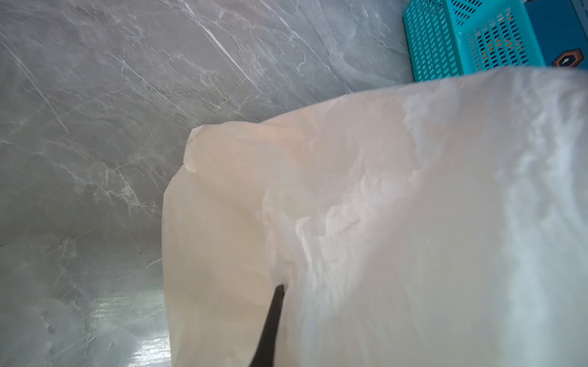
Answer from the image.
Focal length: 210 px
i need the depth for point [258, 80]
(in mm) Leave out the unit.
325
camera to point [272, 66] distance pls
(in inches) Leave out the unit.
13.3
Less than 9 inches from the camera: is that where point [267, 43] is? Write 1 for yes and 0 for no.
0
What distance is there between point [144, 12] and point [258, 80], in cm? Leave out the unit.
17.7
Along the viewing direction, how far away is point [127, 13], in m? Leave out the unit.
0.283
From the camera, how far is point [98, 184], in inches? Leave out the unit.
9.2
